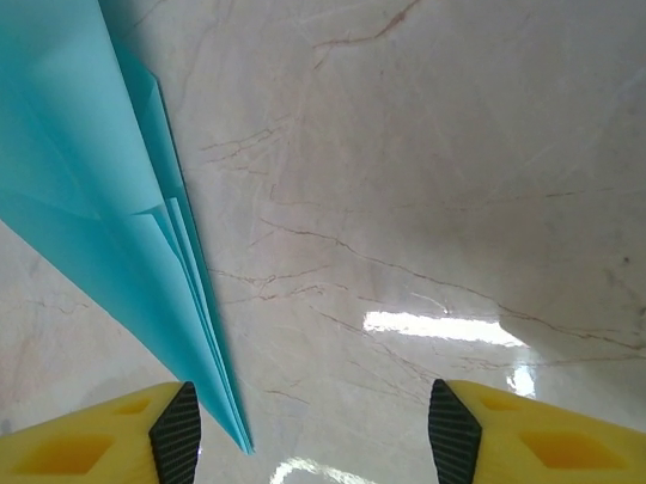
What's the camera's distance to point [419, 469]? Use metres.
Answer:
around 0.134 m
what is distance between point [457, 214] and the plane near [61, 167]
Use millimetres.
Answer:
around 143 mm
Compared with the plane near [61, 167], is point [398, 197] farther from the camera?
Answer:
no
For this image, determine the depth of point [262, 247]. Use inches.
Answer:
around 5.8 in
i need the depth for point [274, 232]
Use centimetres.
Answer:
around 14.1 cm
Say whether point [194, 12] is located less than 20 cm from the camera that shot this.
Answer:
yes
